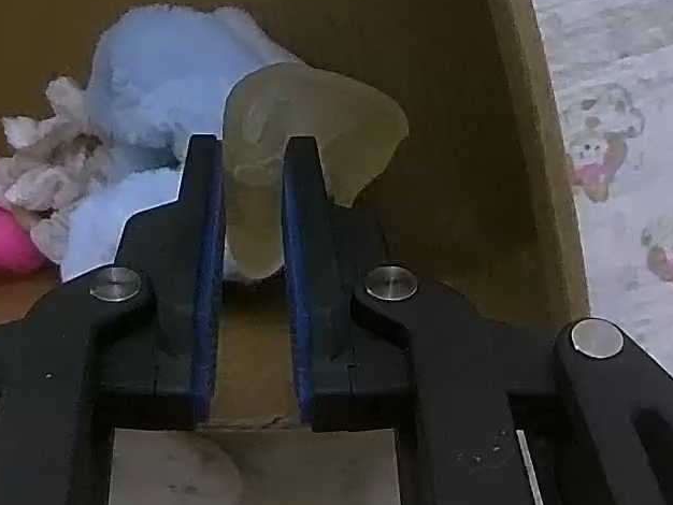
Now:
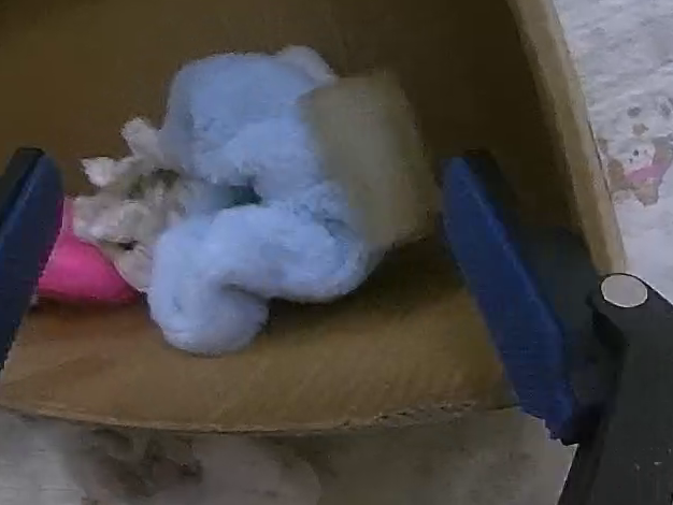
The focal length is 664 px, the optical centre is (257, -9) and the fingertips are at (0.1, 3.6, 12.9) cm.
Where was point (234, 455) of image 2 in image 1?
[153, 447]
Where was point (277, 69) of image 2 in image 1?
[207, 26]
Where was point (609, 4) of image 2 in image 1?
out of view
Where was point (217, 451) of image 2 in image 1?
[137, 442]
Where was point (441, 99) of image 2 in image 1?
[385, 75]
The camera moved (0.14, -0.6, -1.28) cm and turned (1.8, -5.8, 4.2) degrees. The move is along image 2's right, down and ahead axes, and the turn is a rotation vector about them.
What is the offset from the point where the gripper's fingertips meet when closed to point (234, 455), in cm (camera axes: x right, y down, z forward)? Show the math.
Match in image 1: (153, 447)
Lens distortion: too large to triangulate
Estimated depth ≈ 15.4 cm
Right of the camera ≈ -0.6 cm
Down from the camera ≈ 13.1 cm
From the fingertips = (right, down, depth) - fingertips = (-0.6, 13.1, 15.4) - (0.1, 3.6, 12.9) = (-0.7, 9.5, 2.5) cm
Between the fingers? no
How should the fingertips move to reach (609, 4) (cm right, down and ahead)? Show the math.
Match in image 1: out of view, so can't triangulate
Estimated depth ≈ 18.6 cm
Right of the camera ≈ 10.9 cm
Down from the camera ≈ 0.4 cm
From the fingertips = (right, down, depth) - fingertips = (10.9, 0.4, 18.6) - (0.1, 3.6, 12.9) = (10.8, -3.2, 5.7) cm
Between the fingers? no
